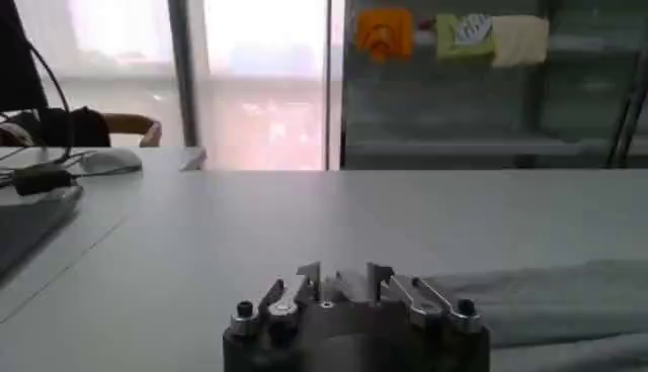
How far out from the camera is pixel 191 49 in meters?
1.606

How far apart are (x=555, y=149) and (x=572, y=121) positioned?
18.9 centimetres

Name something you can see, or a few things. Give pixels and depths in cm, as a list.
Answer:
- shirt [547, 297]: 28.7 cm

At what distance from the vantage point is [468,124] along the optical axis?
152.7 centimetres

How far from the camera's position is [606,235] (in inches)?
16.06

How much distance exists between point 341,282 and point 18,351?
0.238 metres

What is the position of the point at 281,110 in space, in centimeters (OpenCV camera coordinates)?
(-22.0, -40.6, 170.2)

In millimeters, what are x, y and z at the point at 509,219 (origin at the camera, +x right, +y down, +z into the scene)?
(247, 40, 445)

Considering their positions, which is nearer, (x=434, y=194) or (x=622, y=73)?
(x=434, y=194)

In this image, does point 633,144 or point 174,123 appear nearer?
point 633,144

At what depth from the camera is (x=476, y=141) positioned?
124.9cm

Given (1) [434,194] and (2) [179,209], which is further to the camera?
(1) [434,194]

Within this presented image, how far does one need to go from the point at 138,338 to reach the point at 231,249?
0.442 ft

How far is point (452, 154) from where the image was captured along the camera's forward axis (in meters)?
1.200

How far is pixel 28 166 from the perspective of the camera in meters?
0.578

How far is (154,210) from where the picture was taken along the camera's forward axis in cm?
45.7

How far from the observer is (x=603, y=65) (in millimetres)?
1178

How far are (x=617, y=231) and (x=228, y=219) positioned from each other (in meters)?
0.491
